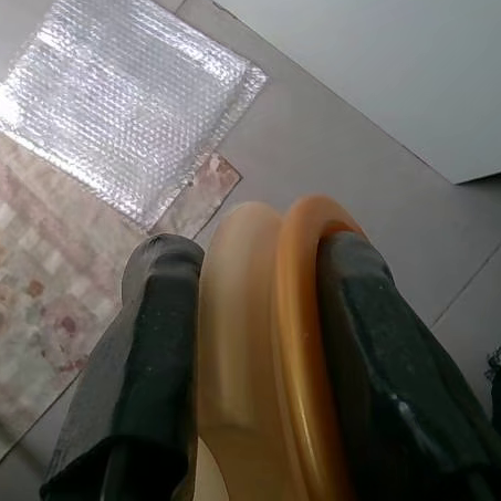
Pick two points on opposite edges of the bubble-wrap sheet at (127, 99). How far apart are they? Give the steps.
True size ≈ 31.3 cm
Opposite edges: (34, 36), (201, 149)
Apparent size = √((201 − 34)² + (149 − 36)²) = 202 px
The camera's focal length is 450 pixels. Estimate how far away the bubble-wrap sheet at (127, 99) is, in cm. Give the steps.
Distance = focal length × true size ÷ apparent size = 450 × 31.3 ÷ 202 = 69.7 cm
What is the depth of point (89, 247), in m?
0.681
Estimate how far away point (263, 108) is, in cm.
65.6
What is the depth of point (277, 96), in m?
0.655
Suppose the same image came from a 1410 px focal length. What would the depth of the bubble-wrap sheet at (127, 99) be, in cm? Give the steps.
Distance = focal length × true size ÷ apparent size = 1410 × 31.3 ÷ 202 = 218.5 cm
